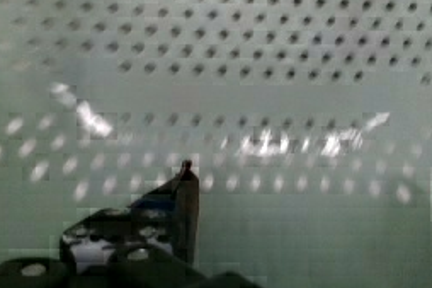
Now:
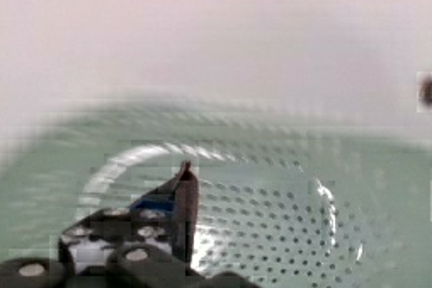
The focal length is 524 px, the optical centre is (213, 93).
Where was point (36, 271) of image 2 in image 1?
on the gripper
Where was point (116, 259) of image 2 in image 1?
on the gripper
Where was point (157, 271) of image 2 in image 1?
on the gripper
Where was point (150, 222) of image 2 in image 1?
on the gripper
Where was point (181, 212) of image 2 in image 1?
on the gripper
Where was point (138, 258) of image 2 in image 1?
on the gripper
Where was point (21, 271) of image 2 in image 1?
on the gripper
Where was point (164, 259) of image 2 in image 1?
on the gripper
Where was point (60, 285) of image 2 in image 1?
on the gripper
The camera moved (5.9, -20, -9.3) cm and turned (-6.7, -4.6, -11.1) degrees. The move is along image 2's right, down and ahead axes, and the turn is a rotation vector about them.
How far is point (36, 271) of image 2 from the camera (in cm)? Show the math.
In image 1: it moves with the camera, so can't triangulate
Estimated depth ~ 9.6 cm
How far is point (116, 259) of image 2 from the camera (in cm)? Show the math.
In image 1: it moves with the camera, so can't triangulate
Estimated depth ~ 10.2 cm
